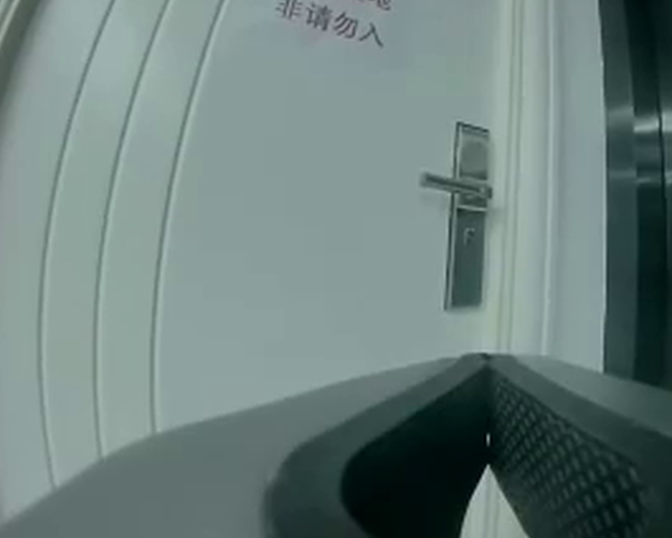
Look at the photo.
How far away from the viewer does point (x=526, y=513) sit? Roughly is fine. Point (x=526, y=513) sits about 0.09 m away.
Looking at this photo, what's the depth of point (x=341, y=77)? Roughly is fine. 0.58 m, roughly.
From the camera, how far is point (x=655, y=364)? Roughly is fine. About 0.65 m from the camera.
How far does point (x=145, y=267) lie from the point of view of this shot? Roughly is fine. 0.56 m or so.
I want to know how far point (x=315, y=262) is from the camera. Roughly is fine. Its depth is about 0.61 m.
